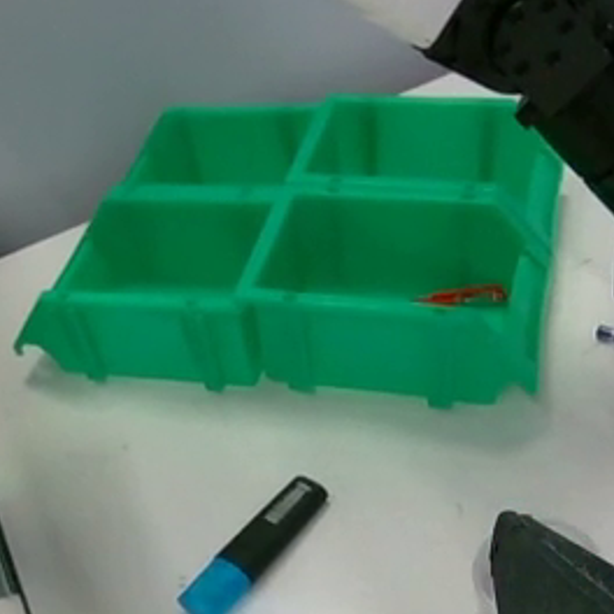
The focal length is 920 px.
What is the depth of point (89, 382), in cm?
63.9
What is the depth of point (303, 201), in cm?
61.1
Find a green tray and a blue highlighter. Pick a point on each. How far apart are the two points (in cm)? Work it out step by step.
Green tray: pixel (275, 243), depth: about 57.6 cm
Blue highlighter: pixel (254, 550), depth: about 49.7 cm
Gap across the image: about 18.2 cm
Depth gap = 57.6 - 49.7 = 7.9 cm
Straight-line distance = sqrt(gap across the image^2 + depth gap^2) = sqrt(18.2^2 + 7.9^2) = 19.8 cm
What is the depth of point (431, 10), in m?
0.370
